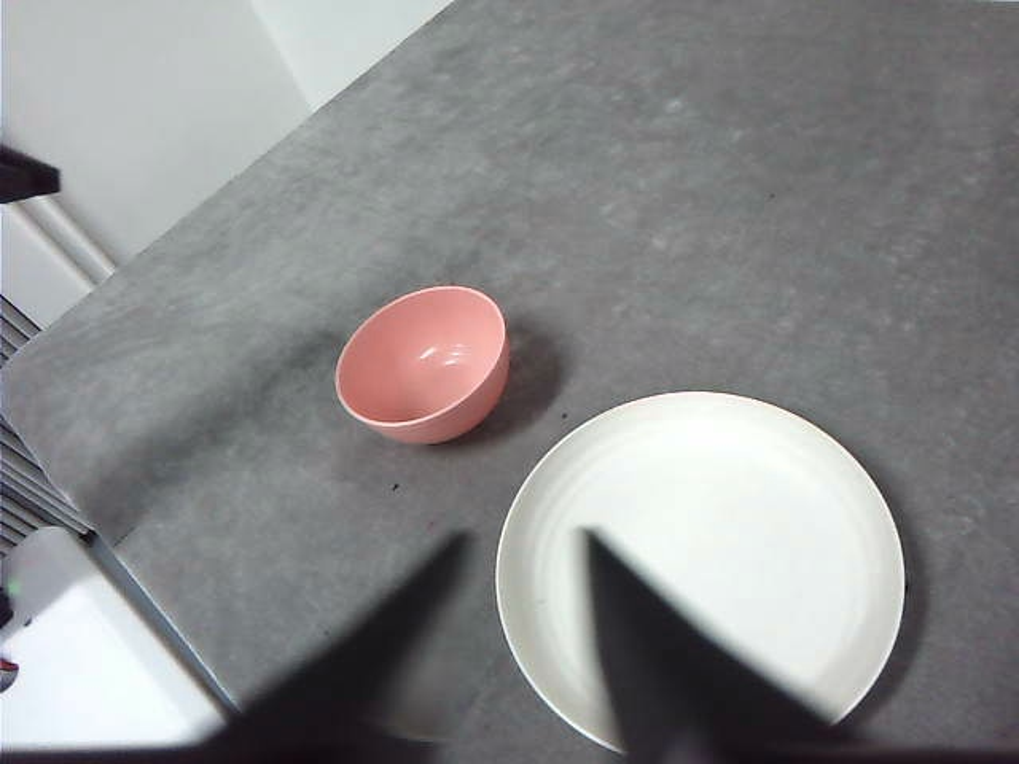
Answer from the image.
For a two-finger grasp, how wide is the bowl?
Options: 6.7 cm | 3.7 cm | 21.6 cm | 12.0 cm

12.0 cm

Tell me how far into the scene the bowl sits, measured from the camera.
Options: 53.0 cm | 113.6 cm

53.0 cm

